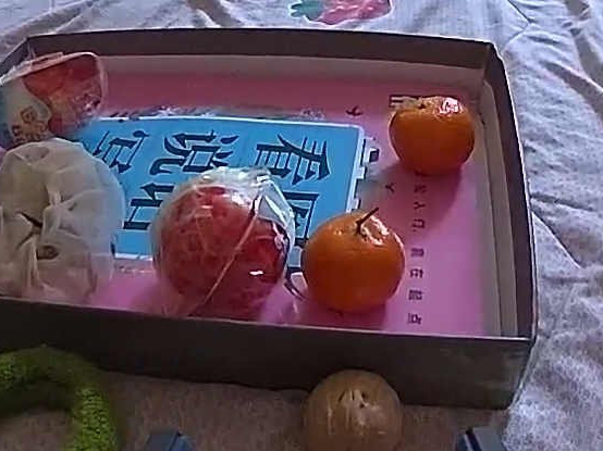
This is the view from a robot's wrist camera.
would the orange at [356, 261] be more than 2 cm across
yes
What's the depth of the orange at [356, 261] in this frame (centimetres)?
24.0 cm
